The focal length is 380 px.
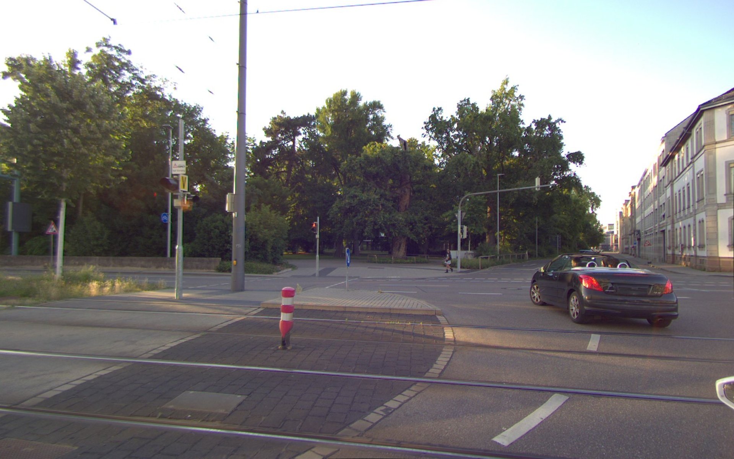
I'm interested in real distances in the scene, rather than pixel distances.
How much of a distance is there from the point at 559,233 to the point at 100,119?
72.8 metres

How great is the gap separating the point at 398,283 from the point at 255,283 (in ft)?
19.1

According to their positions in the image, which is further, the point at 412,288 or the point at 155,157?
the point at 155,157

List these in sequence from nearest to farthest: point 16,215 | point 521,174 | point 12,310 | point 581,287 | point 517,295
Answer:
point 581,287, point 12,310, point 517,295, point 16,215, point 521,174

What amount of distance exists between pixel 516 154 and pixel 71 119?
134 ft

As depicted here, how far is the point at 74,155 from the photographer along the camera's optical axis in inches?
479

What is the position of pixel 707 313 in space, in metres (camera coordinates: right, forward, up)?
(7.53, 8.39, -1.75)

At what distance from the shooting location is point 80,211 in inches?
1111

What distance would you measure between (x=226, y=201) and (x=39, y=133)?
19.2ft

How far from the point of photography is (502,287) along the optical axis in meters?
14.3

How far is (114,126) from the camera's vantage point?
43.9ft

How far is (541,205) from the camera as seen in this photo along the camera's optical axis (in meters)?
44.3

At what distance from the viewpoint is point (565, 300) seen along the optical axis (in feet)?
24.6

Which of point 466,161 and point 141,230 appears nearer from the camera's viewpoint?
point 141,230

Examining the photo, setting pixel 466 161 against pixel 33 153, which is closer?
pixel 33 153

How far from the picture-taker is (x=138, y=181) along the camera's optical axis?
2567 centimetres

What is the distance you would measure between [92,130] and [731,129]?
38845 mm

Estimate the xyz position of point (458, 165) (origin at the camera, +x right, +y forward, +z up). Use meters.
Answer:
(8.45, 35.91, 6.17)

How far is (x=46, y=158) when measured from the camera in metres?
11.9

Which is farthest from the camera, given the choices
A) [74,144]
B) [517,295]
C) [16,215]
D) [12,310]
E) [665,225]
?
[665,225]

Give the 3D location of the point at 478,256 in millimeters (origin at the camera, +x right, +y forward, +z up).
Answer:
(8387, 29011, -1777)

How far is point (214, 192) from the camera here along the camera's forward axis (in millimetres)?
27999

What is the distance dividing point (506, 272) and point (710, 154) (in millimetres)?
19854
